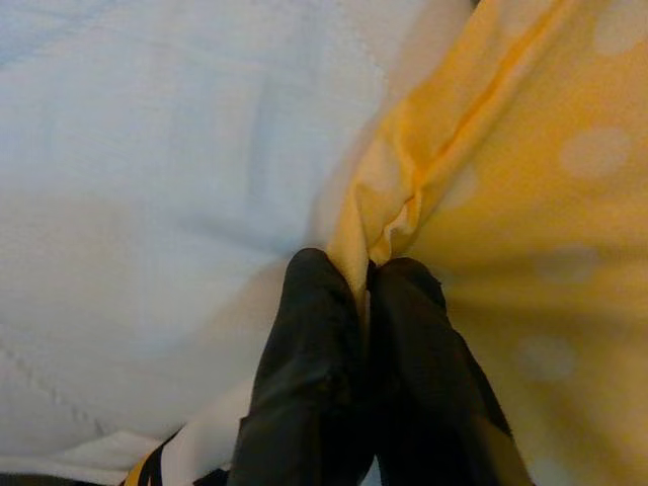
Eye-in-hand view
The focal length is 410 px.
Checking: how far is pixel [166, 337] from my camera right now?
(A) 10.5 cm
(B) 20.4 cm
A
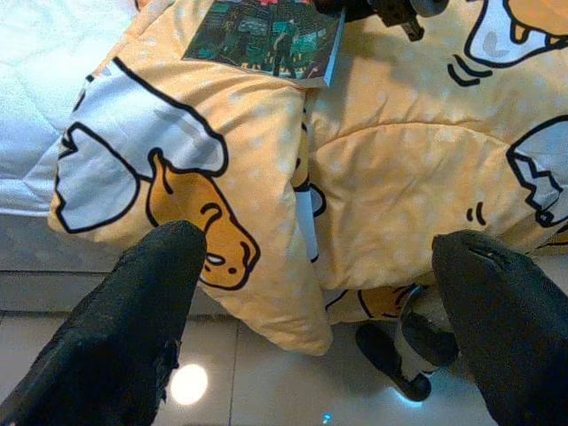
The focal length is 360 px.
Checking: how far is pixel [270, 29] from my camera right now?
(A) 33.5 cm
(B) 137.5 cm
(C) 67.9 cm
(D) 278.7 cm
A
